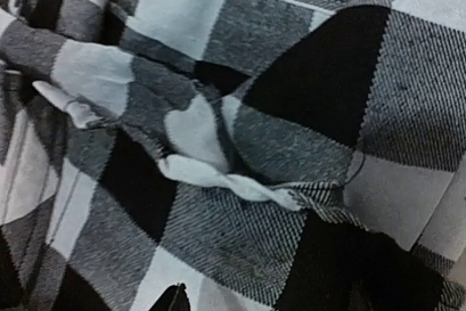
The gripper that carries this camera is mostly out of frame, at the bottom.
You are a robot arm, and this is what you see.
The planar move that aligns the end effector with the cloth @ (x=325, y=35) is 0.7 inches right and 2.3 inches up.
The cloth has a depth from the camera of 4.5 inches.
